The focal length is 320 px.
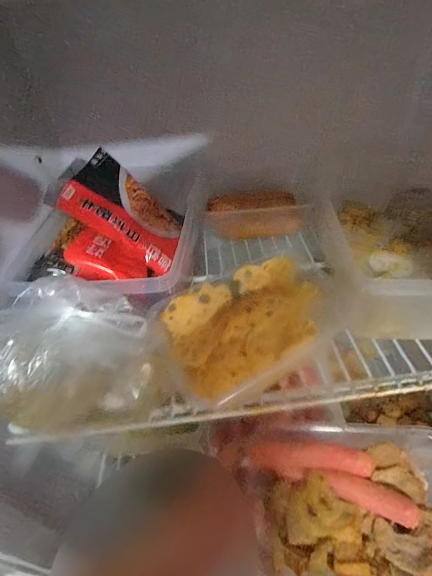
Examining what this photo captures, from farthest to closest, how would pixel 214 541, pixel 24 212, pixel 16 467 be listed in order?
pixel 214 541
pixel 24 212
pixel 16 467

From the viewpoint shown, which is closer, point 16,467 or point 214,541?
point 16,467

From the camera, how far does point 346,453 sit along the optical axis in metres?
0.30

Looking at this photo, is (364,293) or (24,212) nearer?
(364,293)

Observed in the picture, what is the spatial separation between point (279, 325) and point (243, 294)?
2.46 inches

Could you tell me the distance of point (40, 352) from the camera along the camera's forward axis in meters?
0.29

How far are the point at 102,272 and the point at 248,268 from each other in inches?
6.18

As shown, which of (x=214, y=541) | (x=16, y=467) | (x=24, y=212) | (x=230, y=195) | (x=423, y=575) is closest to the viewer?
(x=423, y=575)

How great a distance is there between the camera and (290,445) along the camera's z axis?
31.5 centimetres

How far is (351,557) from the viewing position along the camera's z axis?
273mm

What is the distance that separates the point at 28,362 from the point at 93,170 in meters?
0.20

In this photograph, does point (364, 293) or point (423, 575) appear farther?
point (364, 293)

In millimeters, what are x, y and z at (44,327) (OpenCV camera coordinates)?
(-158, 34, 305)

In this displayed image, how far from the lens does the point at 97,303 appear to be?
309mm

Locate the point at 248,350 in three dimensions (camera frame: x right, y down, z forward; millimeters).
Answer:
(29, 52, 279)

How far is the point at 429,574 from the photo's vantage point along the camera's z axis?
0.832 feet

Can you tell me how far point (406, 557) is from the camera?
26.5cm

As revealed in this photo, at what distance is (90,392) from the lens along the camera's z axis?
26.8 cm

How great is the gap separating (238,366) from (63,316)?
17.2cm

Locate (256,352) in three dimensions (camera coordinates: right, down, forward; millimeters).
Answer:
(36, 53, 279)

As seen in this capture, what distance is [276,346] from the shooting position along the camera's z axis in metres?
0.28

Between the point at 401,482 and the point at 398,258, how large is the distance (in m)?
0.25

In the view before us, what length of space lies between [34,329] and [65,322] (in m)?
0.03
